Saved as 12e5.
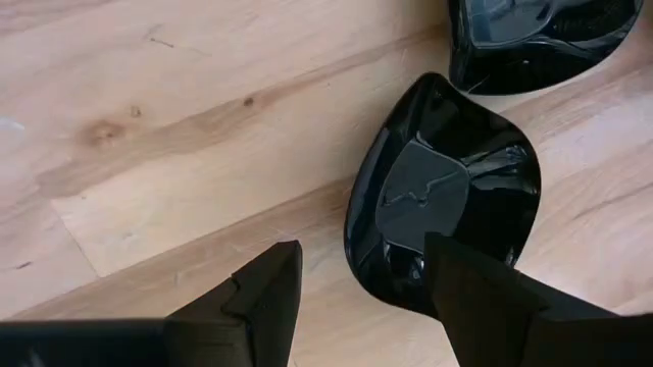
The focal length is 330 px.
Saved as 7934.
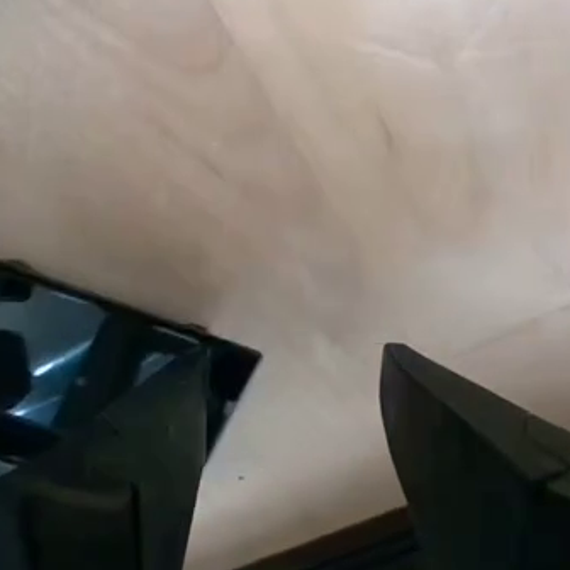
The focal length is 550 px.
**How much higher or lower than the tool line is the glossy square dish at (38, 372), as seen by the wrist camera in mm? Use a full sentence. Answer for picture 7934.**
In the end effector frame, the vertical misalignment between the approach axis and the glossy square dish at (38, 372) is 7 mm down.

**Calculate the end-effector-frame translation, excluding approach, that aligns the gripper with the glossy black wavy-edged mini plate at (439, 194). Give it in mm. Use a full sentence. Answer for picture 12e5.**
Lining the jaws up with the glossy black wavy-edged mini plate at (439, 194) requires a translation of 37 mm right and 4 mm up.

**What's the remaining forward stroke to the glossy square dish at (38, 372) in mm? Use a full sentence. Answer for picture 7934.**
Depth-wise, along the approach, the glossy square dish at (38, 372) lies in front of the fingers by 9 mm.

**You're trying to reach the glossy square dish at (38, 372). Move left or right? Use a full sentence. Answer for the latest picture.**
The lateral correction needed for the glossy square dish at (38, 372) is to the left.

